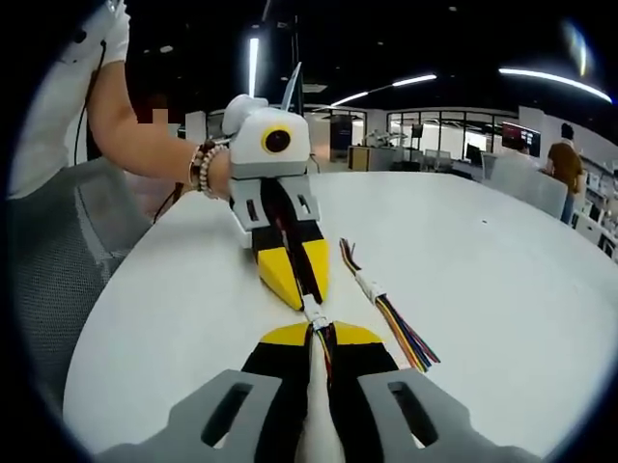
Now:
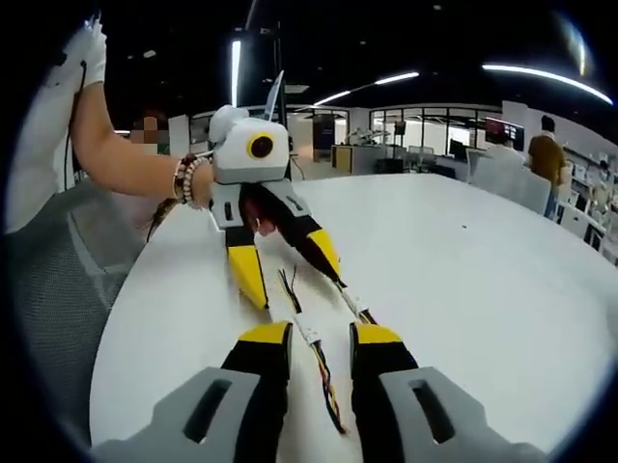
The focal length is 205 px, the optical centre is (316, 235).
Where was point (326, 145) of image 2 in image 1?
[343, 145]
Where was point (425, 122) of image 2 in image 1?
[442, 126]
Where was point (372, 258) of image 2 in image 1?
[388, 246]
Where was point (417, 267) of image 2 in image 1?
[435, 257]
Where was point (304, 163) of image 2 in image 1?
[321, 162]
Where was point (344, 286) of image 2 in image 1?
[358, 269]
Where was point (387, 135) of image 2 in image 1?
[404, 138]
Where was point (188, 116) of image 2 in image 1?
[205, 112]
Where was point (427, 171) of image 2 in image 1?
[443, 172]
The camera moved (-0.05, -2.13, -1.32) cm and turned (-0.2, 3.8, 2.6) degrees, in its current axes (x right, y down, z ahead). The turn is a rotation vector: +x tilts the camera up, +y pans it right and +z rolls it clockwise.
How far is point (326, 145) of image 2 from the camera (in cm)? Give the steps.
In image 1: (343, 145)
Lens distortion: too large to triangulate
Depth by eye ≈ 575.5 cm
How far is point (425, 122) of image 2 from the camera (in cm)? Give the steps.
In image 1: (442, 126)
Lens distortion: too large to triangulate
Depth by eye ≈ 489.9 cm
